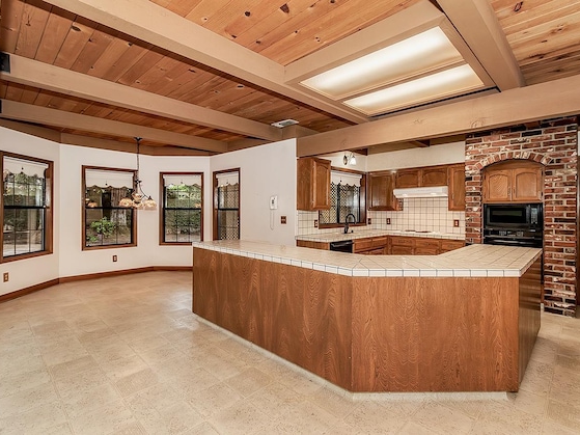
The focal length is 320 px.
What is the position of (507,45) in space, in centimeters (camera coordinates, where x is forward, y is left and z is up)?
(234, -159, 126)

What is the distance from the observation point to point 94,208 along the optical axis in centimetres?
594

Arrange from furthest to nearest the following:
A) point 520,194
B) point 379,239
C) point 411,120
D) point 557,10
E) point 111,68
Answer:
point 379,239
point 520,194
point 411,120
point 111,68
point 557,10

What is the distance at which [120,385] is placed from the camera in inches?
95.6

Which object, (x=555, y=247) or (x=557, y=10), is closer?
(x=557, y=10)

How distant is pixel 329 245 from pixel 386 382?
8.33 ft

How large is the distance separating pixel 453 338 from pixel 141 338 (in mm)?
2850

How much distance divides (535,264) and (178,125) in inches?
187

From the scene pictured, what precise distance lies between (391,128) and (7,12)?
3319 mm

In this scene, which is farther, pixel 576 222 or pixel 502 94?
pixel 576 222

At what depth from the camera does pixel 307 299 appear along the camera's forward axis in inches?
98.7

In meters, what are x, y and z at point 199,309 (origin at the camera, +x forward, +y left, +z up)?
(3.74, 1.04, -1.06)

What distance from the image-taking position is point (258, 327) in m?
2.95

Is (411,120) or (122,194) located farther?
(122,194)

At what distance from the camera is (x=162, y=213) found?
6.64m

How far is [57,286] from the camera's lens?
539cm

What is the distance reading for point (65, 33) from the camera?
7.68 ft

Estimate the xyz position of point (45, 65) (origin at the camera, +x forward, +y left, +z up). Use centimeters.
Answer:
(277, 207, 128)

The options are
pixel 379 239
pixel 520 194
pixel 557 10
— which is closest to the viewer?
pixel 557 10

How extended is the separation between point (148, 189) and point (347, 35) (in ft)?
17.4

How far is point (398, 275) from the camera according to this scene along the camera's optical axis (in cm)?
218

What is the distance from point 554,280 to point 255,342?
368 centimetres

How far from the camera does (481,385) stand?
2.19 metres
